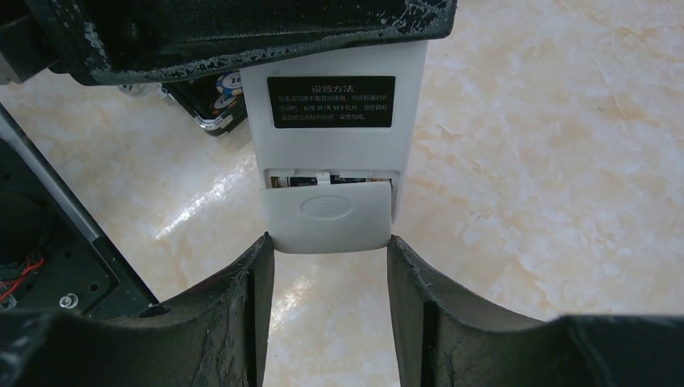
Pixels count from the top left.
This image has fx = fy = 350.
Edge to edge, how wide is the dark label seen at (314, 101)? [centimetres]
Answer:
1.5 cm or so.
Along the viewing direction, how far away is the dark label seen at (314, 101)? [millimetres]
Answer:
101 mm from the camera.
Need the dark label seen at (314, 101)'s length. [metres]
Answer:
close to 0.035 m
